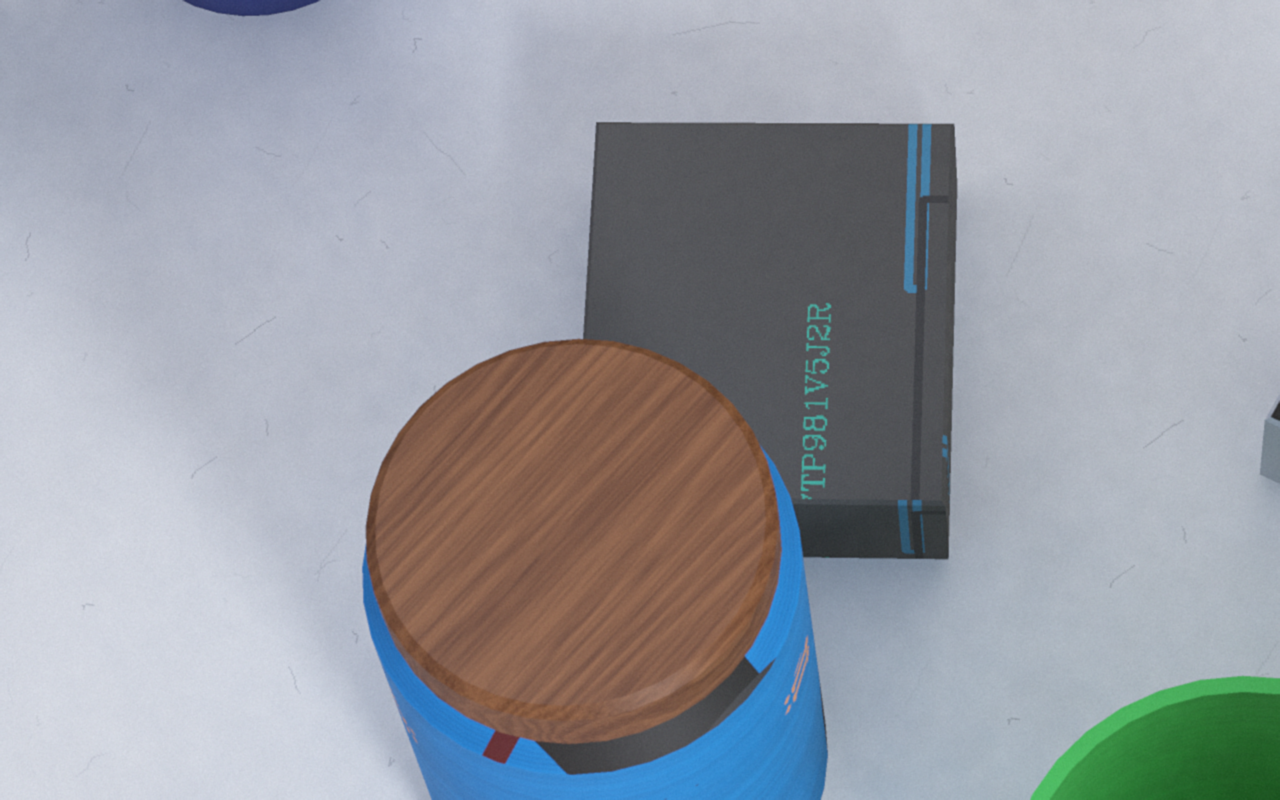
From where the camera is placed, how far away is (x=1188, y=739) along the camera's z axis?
2.697ft

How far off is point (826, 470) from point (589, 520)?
0.366ft

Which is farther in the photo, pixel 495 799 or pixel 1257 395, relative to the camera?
pixel 1257 395

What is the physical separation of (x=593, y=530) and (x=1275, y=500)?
7.15 inches

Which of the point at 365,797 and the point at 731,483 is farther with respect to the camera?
the point at 365,797

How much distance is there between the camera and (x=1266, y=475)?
913mm

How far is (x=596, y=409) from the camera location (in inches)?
31.47

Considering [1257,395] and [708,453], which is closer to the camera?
[708,453]

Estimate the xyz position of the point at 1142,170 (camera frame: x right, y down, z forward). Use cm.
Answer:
(10.3, -4.7, 94.6)

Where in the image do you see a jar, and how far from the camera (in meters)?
(593, 587), 0.786 meters

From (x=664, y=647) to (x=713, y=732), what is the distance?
0.024 m

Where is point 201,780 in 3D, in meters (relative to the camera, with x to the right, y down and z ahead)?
(-0.086, 0.075, 0.907)

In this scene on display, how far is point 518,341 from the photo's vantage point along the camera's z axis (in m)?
0.941

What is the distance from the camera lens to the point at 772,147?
92.3 centimetres

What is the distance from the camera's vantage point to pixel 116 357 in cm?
94.8

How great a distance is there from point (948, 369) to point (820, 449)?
0.099 feet

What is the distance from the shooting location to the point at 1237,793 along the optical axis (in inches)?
33.49

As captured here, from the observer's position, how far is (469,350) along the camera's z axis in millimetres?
942
